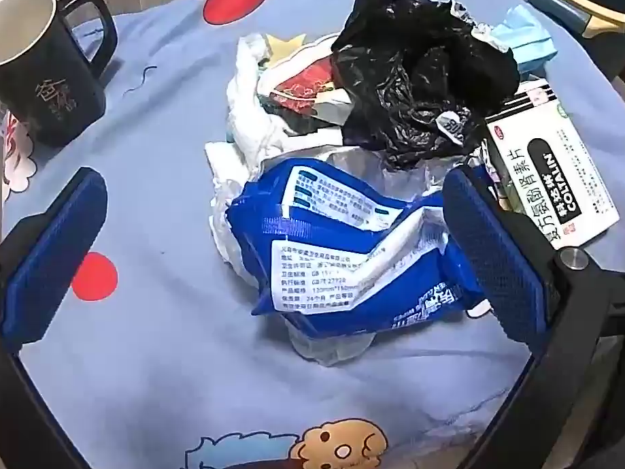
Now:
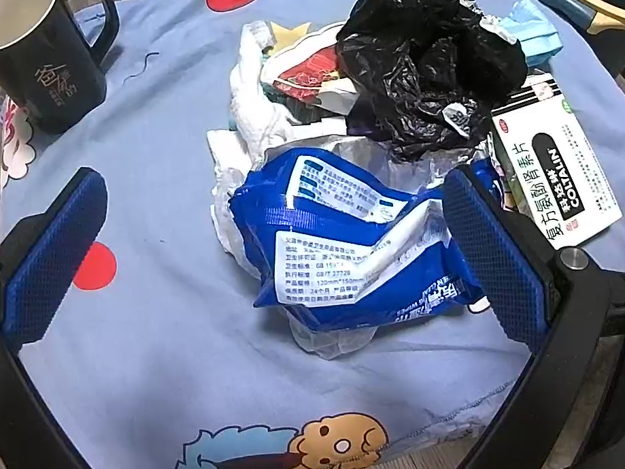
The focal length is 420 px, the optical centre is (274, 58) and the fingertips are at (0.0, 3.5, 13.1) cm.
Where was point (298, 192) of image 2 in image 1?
[293, 202]
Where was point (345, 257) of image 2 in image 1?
[340, 265]
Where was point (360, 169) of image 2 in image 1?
[355, 178]
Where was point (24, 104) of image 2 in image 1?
[24, 119]
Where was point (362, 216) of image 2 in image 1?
[357, 225]
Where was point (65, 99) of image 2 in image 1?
[65, 113]
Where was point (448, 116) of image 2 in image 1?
[441, 125]
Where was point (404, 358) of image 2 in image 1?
[402, 363]
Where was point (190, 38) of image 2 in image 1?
[187, 51]
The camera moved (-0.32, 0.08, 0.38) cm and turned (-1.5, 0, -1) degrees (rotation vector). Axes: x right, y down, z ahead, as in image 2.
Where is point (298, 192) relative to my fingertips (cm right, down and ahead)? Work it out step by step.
In image 1: (293, 202)
Lens distortion: small
Corrected for the turn = (293, 202) rotated by (1.5, 0, 1) degrees = (290, 190)
Shift in x = 290 - 298 = -8 px, too small to triangulate
Depth ≈ 18.0 cm
Right of the camera ≈ 1.1 cm
Down from the camera ≈ 5.9 cm
Offset = (right, down, depth) - fingertips = (1.1, 5.9, 18.0) - (0.0, 3.5, 13.1) = (1.1, 2.4, 4.9) cm
Is that point where the fingertips would close? no
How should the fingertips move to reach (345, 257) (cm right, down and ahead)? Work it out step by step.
In image 1: (340, 265)
Lens distortion: too large to triangulate
Depth ≈ 16.9 cm
Right of the camera ≈ 3.1 cm
Down from the camera ≈ 8.8 cm
Offset = (right, down, depth) - fingertips = (3.1, 8.8, 16.9) - (0.0, 3.5, 13.1) = (3.1, 5.3, 3.8) cm
Is that point where the fingertips would close? no
